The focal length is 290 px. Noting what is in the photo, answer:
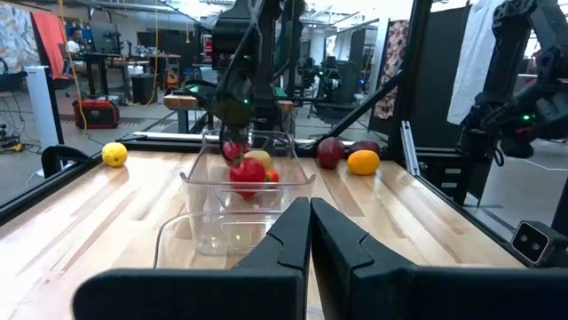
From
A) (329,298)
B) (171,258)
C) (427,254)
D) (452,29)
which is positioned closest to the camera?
(329,298)

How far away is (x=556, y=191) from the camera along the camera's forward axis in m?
2.872

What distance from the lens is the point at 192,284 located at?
0.034 metres

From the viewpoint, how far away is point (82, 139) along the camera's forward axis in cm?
322.5

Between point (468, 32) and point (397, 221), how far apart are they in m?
3.222

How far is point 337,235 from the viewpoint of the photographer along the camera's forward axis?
0.244 feet

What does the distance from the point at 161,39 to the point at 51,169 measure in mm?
3986

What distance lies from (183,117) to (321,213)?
186.8 cm

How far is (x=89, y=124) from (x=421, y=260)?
4218mm

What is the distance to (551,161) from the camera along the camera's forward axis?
3.458 m

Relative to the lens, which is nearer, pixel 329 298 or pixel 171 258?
pixel 329 298

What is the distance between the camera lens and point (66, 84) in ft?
12.530

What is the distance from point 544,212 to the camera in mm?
2455

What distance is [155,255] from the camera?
1.195 ft

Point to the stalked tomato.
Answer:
[232,154]

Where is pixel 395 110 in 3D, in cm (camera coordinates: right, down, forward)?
(29.1, -13.9, 76.2)

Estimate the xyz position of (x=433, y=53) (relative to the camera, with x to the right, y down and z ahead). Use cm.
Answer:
(165.3, -122.1, 319.5)
